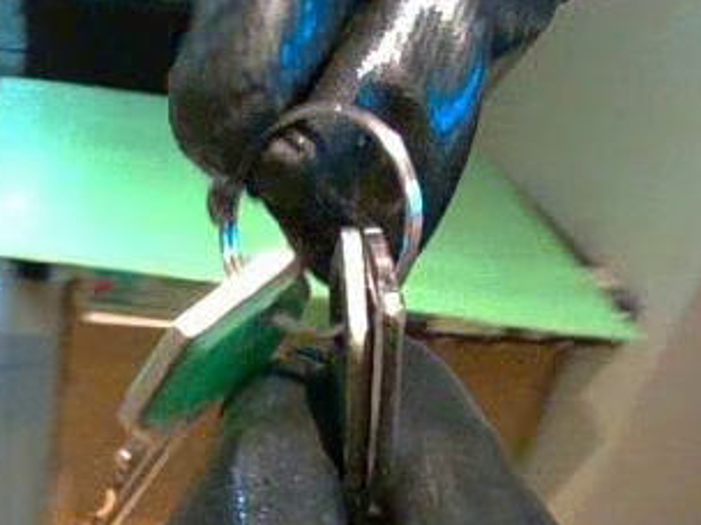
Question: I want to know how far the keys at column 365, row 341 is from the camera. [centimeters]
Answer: Around 7.4 centimeters.

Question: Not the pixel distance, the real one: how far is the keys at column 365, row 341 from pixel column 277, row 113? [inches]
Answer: Around 1.0 inches.

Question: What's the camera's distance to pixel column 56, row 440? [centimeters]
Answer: Around 84.5 centimeters.

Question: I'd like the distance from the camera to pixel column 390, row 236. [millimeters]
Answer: Around 89 millimeters.

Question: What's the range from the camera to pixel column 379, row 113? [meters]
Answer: Around 0.091 meters.

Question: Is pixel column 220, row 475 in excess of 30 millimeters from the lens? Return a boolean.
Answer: True

